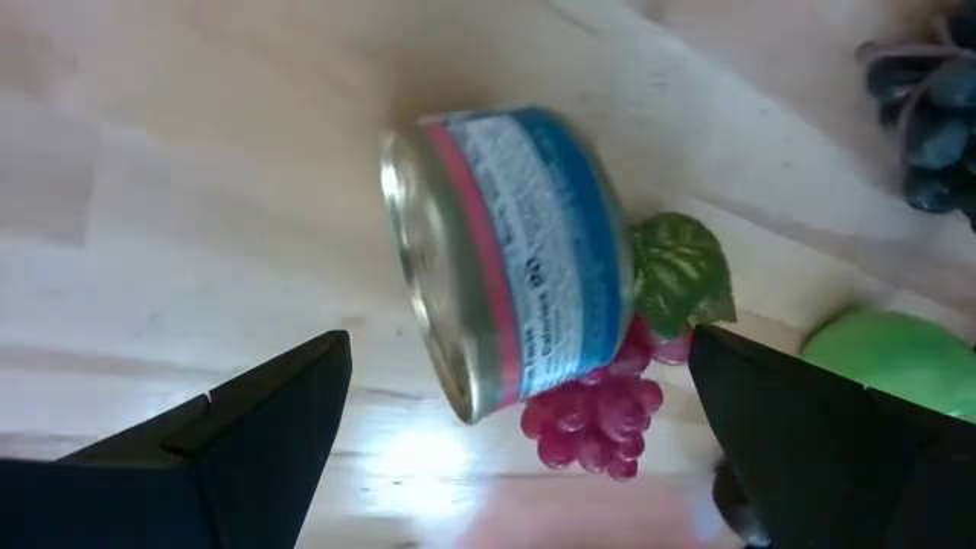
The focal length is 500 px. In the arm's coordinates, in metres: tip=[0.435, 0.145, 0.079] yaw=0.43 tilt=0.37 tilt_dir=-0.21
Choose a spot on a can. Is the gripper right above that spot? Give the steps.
Can: pixel (511, 261)
Where the gripper would land: (530, 349)
Offset right in the picture ≈ -0.003 m
Offset up in the picture ≈ 0.020 m
Picture right, in the arm's axes = (cos(yaw), sin(yaw)) = (cos(0.43), sin(0.43)) = (0.909, 0.417)
Picture up, in the arm's axes = (-sin(yaw), cos(yaw)) = (-0.417, 0.909)
Move = offset right × picture right + offset up × picture up = -0.003 × (0.909, 0.417) + 0.020 × (-0.417, 0.909) = (-0.011, 0.017) m
New position = tip + move = (0.435, 0.145) + (-0.011, 0.017) = (0.424, 0.162) m
Distance to move = √((-0.011)² + 0.017²) = 0.02025 m
Lined up (within 0.02 m)? 0.02025 ≥ 0.02, so no
